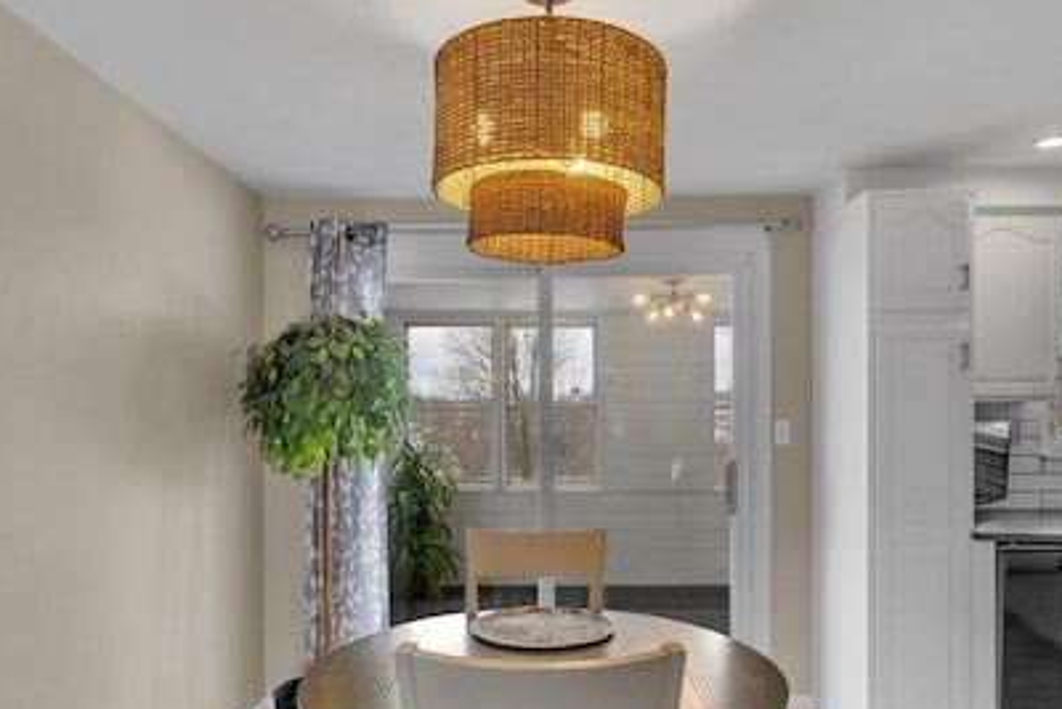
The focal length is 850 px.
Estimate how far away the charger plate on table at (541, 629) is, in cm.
209.4
